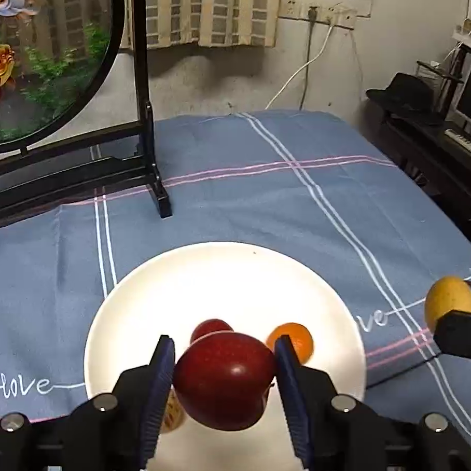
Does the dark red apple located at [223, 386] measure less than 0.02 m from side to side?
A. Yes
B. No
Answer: B. No
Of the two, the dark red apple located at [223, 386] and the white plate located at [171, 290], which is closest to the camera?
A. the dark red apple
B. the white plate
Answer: A. the dark red apple
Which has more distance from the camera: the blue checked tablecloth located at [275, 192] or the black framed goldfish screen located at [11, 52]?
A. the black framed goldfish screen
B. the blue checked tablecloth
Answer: B. the blue checked tablecloth
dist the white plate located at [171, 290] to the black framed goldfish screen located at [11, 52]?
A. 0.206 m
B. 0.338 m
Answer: B. 0.338 m
